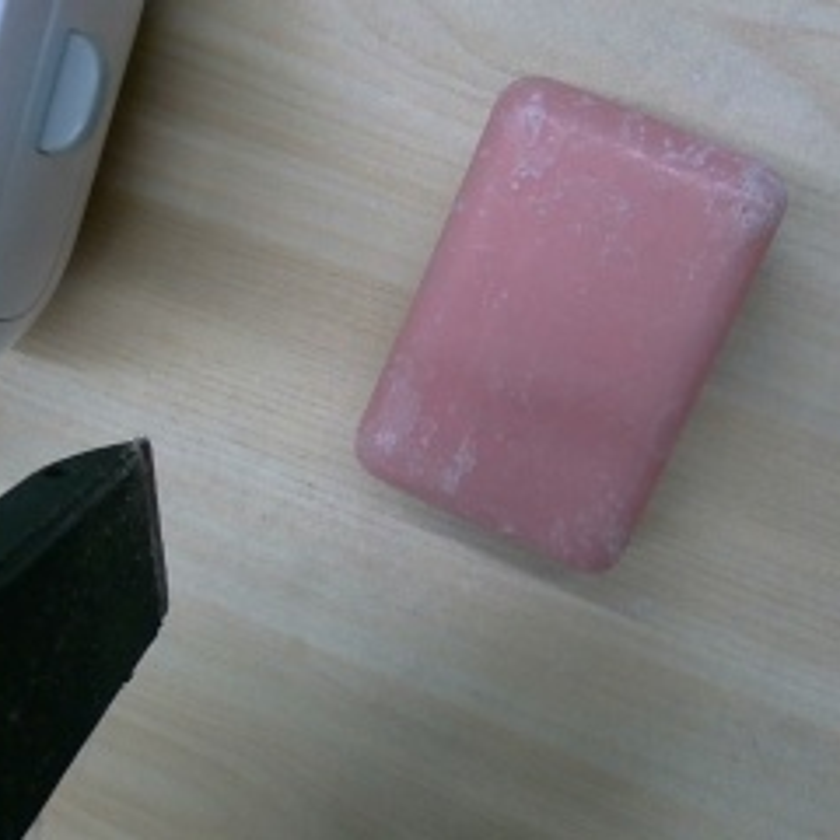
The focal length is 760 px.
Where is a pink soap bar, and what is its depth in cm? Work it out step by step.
Pixel: (610, 225)
Edges: (476, 519), (657, 121)
Span in pixels = √((657 − 476)² + (519 − 121)²) = 437 px
True span ≈ 7.4 cm
Depth = focal length × true span ÷ span in pixels = 760 × 7.4 ÷ 437 = 12.9 cm
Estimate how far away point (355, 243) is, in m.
0.165
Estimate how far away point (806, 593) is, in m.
0.155
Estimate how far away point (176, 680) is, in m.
0.178
